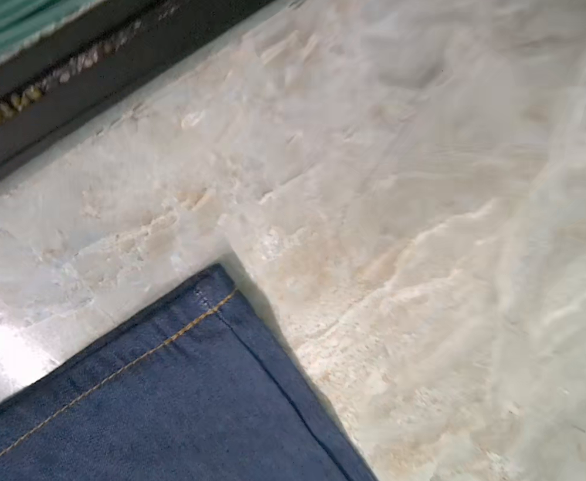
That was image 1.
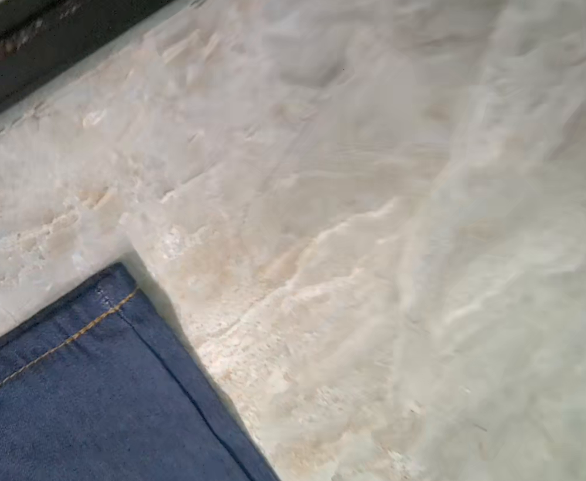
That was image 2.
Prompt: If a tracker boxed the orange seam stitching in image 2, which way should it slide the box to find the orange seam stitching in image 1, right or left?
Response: right

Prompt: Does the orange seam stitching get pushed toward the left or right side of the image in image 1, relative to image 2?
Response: right

